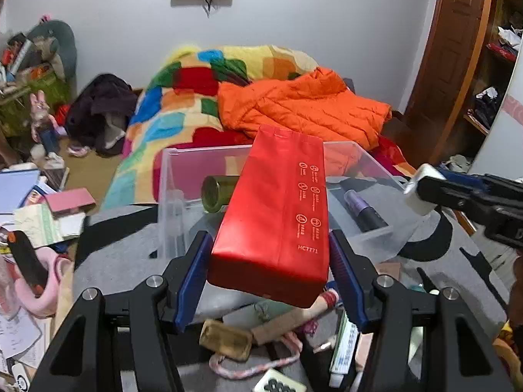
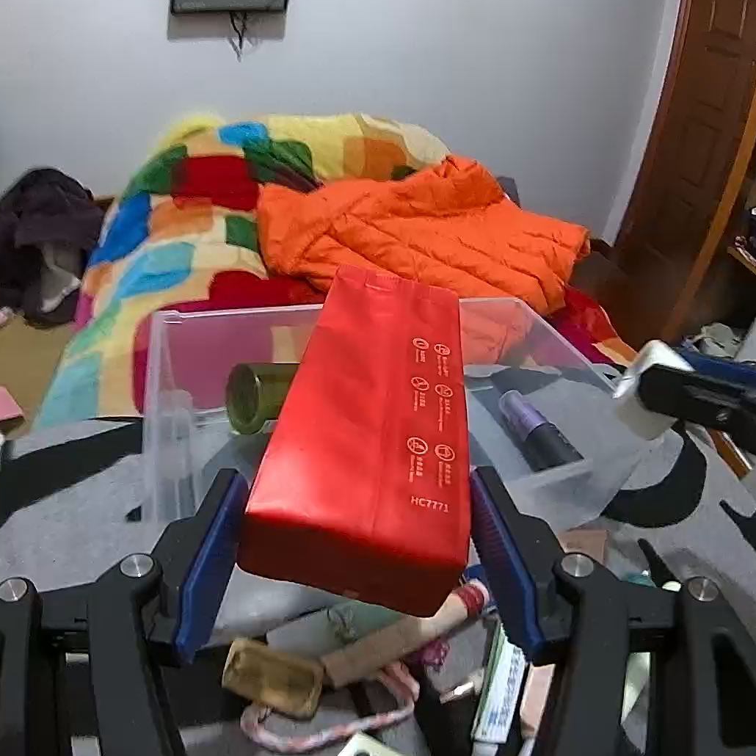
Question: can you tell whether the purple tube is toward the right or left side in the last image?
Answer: right

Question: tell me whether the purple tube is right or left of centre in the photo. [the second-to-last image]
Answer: right

